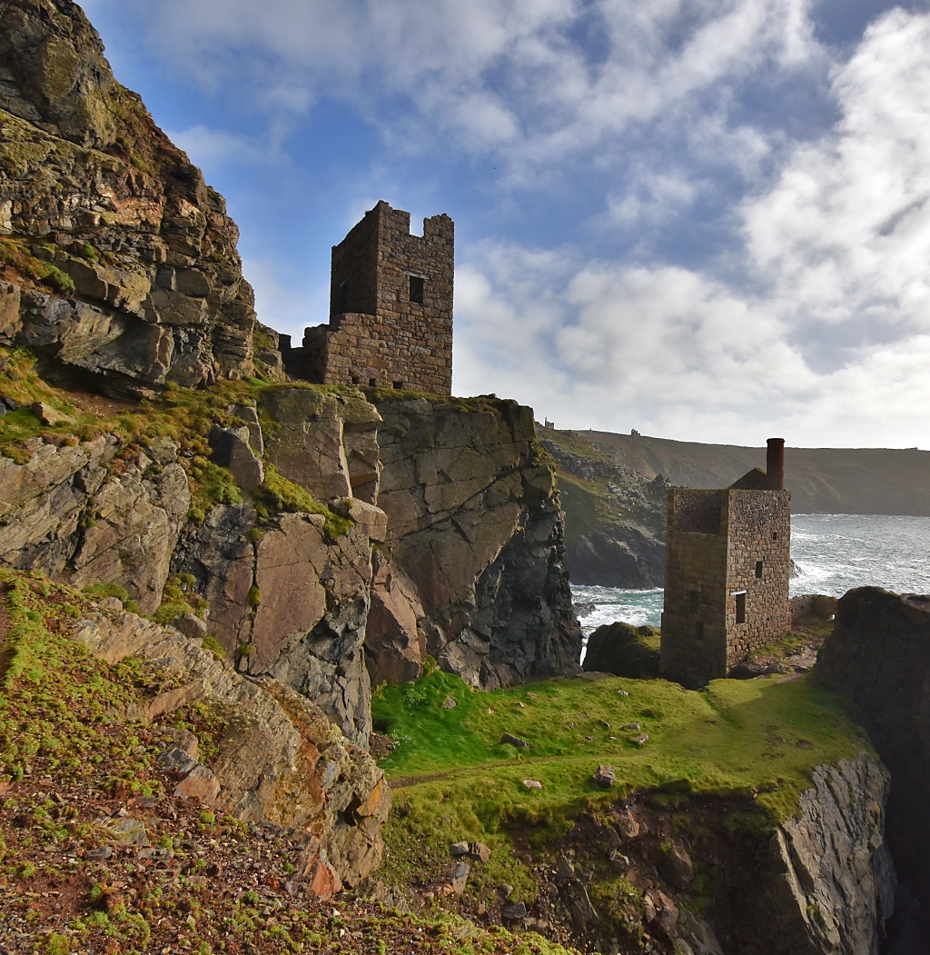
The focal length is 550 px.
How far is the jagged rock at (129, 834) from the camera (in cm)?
518.8
